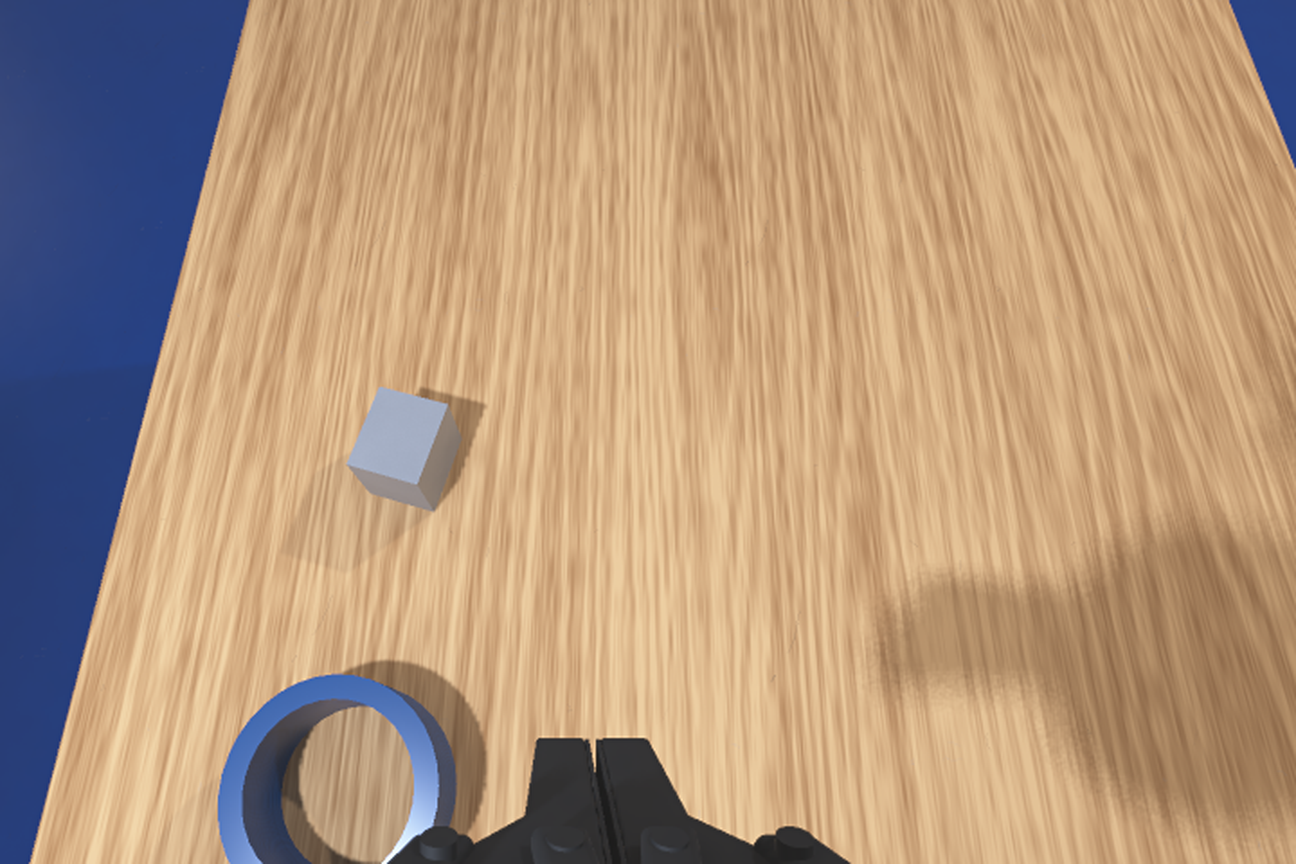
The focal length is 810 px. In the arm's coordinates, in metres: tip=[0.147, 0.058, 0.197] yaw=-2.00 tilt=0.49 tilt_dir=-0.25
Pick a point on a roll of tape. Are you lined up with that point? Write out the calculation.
Roll of tape: at (278, 740)
Spot straight below the gripper: (595, 770)
Error right in the image ≈ -0.148 m
Error up in the image ≈ 0.011 m
Image right, in the arm's axes = (cos(yaw), sin(yaw)) = (cos(-2.00), sin(-2.00)) = (-0.416, -0.909)
Image up, in the arm's axes = (-sin(yaw), cos(yaw)) = (0.909, -0.416)
Move = error right × image right + error up × image up = -0.148 × (-0.416, -0.909) + 0.011 × (0.909, -0.416) = (0.072, 0.130) m
Target = tip + move = (0.147, 0.058) + (0.072, 0.130) = (0.219, 0.188) m
Distance to move = √(0.072² + 0.130²) = 0.149 m
Lined up (within 0.02 m)? 0.149 ≥ 0.02, so no
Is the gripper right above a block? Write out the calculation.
Block: at (405, 449)
Spot straight below the gripper: (595, 770)
Error right in the image ≈ -0.093 m
Error up in the image ≈ 0.150 m
Image right, in the arm's axes = (cos(yaw), sin(yaw)) = (cos(-2.00), sin(-2.00)) = (-0.416, -0.909)
Image up, in the arm's axes = (-sin(yaw), cos(yaw)) = (0.909, -0.416)
Move = error right × image right + error up × image up = -0.093 × (-0.416, -0.909) + 0.150 × (0.909, -0.416) = (0.175, 0.022) m
Target = tip + move = (0.147, 0.058) + (0.175, 0.022) = (0.322, 0.080) m
Distance to move = √(0.175² + 0.022²) = 0.176 m
Lined up (within 0.02 m)? 0.176 ≥ 0.02, so no
